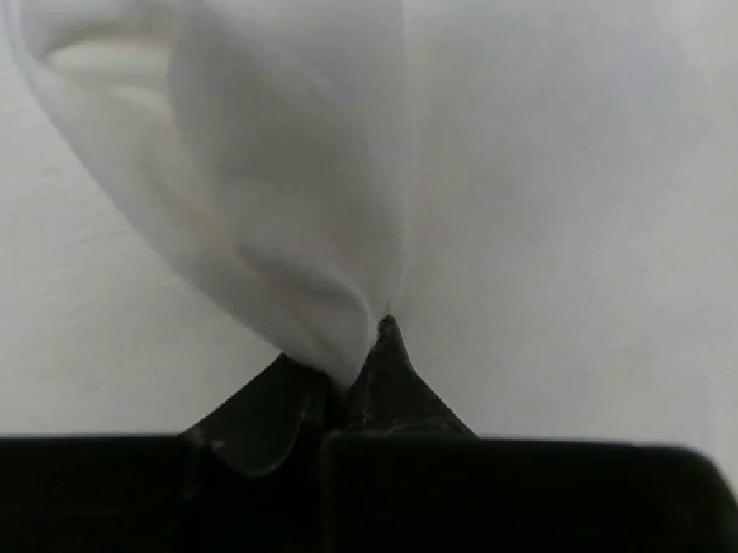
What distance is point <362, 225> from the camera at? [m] Somewhere near 0.185 m.
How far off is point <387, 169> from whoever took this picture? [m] 0.181 m.
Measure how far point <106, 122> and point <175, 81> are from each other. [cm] That's roughly 2.2 cm.
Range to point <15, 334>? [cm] The depth is 18.8 cm.
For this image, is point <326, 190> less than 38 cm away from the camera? yes
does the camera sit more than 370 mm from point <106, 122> no
